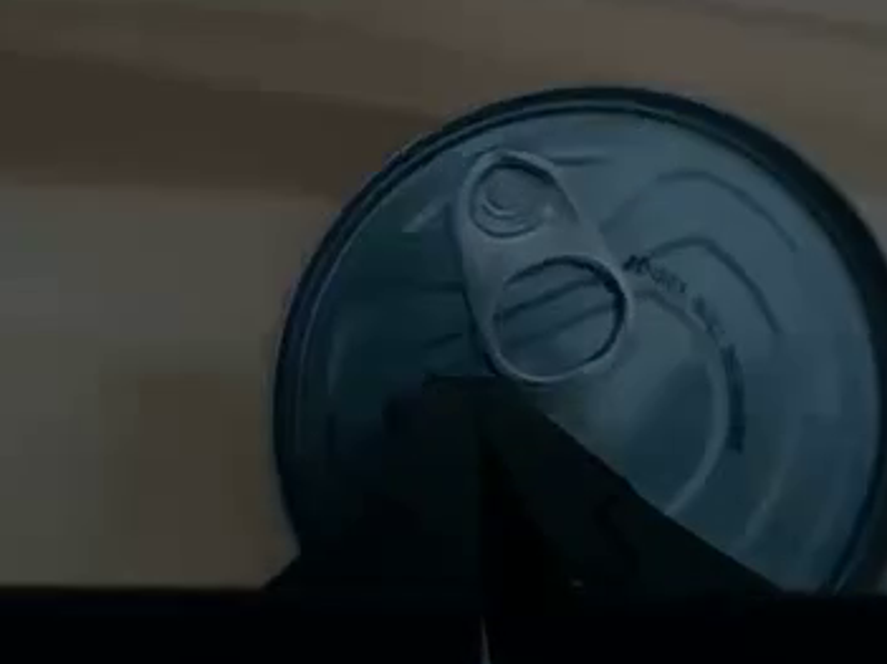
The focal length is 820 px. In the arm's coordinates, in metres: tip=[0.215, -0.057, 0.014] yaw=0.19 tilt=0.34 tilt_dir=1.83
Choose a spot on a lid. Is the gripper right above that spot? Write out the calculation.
Lid: at (597, 248)
Spot straight below the gripper: (451, 373)
Error right in the image: about 0.023 m
Error up in the image: about 0.021 m
Image right, in the arm's axes = (cos(yaw), sin(yaw)) = (cos(0.19), sin(0.19)) = (0.982, 0.189)
Image up, in the arm's axes = (-sin(yaw), cos(yaw)) = (-0.189, 0.982)
Move = error right * image right + error up * image up = 0.023 * (0.982, 0.189) + 0.021 * (-0.189, 0.982) = (0.019, 0.025) m
New position = tip + move = (0.215, -0.057) + (0.019, 0.025) = (0.234, -0.032) m
Length of the move = sqrt(0.019^2 + 0.025^2) = 0.031 m
Lined up (within 0.02 m)? 0.031 >= 0.02, so no
